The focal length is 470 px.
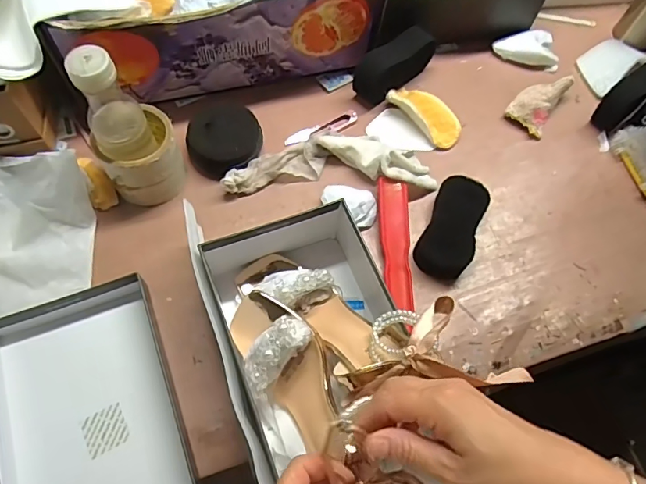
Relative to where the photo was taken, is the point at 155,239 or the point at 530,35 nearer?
the point at 155,239

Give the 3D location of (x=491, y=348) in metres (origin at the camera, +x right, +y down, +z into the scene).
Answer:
(0.186, 0.117, 0.517)

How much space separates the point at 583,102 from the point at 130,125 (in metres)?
0.603

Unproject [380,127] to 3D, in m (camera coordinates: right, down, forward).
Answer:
(0.078, -0.155, 0.640)

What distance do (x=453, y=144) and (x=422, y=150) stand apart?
0.042 m

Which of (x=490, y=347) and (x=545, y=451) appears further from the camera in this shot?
(x=490, y=347)

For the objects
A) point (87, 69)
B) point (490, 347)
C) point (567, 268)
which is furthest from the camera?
point (567, 268)

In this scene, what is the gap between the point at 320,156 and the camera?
1.991 feet

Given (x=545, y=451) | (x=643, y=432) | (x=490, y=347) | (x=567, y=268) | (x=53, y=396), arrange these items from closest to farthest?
1. (x=545, y=451)
2. (x=53, y=396)
3. (x=490, y=347)
4. (x=567, y=268)
5. (x=643, y=432)

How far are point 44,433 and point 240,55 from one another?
47.6cm

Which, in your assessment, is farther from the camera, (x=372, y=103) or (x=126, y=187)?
(x=372, y=103)

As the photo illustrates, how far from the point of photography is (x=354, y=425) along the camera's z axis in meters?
0.322

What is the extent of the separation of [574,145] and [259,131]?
429 mm

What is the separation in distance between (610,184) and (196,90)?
563 mm

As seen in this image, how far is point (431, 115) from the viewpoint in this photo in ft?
2.068

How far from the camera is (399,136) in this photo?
0.637 metres

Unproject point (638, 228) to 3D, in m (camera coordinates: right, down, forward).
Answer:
(0.400, -0.017, 0.600)

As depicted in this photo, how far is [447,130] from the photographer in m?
0.631

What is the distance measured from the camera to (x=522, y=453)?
0.934ft

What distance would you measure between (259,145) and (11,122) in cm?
28.2

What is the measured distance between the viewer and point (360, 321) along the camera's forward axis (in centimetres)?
47.3

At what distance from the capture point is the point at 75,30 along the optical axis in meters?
0.502

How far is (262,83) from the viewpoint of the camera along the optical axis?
652mm
